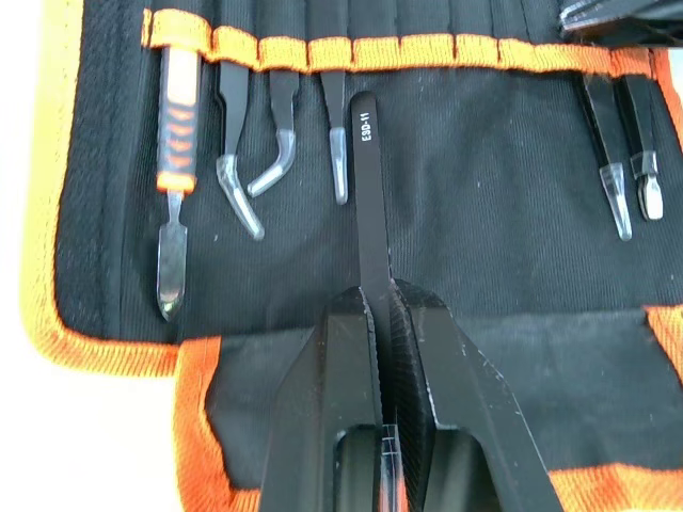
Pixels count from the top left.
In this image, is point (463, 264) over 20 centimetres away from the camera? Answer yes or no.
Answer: no
